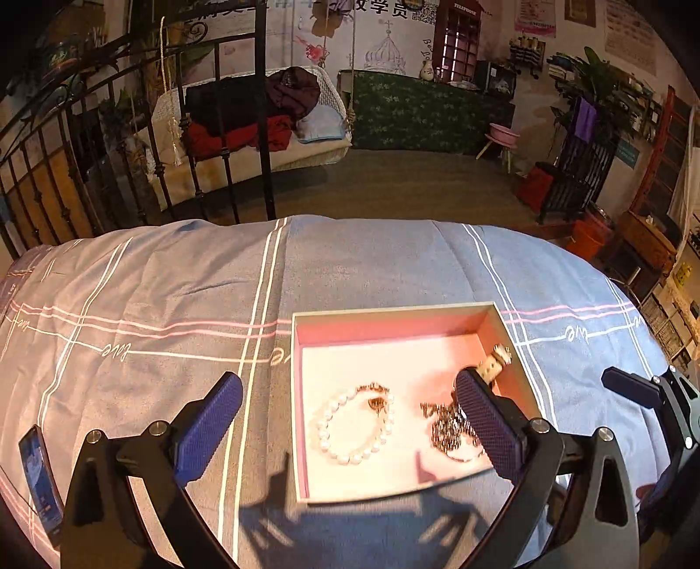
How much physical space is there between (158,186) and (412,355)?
1.402 meters

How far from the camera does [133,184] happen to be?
61.5 centimetres

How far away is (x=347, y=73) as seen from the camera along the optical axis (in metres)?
1.729

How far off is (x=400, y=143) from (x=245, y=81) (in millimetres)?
1523

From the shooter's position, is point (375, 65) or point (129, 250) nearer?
point (129, 250)

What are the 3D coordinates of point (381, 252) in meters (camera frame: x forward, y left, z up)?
(0.364, -0.043, 0.059)

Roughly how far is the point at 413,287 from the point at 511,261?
186 millimetres

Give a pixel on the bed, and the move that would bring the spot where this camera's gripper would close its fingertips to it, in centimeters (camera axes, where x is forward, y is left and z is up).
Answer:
(175, 280), offset (19.0, 24.5, 5.5)

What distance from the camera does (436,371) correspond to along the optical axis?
0.247 m

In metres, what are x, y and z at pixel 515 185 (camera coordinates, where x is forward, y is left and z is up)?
(1.953, -1.496, 0.989)

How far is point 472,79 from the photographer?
200.2 cm

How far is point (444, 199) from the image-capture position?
1581mm

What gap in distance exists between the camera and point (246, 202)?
4.488 feet

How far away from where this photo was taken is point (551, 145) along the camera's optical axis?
1.811m

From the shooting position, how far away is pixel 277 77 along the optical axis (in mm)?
1211

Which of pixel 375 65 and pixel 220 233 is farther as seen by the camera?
pixel 375 65

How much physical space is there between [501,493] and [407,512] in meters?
0.088

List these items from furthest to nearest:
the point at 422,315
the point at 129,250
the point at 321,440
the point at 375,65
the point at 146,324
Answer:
the point at 375,65 > the point at 129,250 > the point at 146,324 > the point at 422,315 > the point at 321,440
